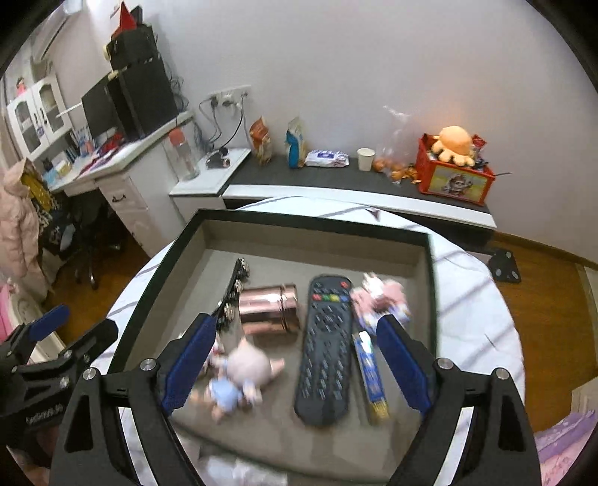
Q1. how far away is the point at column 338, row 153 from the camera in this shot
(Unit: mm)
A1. 993 mm

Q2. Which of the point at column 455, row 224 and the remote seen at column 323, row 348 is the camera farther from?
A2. the point at column 455, row 224

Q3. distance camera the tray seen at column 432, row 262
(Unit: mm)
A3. 192 mm

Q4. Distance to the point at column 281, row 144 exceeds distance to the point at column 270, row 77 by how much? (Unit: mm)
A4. 268 mm

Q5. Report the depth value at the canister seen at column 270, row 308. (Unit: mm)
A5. 192 mm

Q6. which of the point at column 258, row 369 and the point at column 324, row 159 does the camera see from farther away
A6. the point at column 324, row 159

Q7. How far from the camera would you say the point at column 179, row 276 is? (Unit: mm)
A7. 255 mm

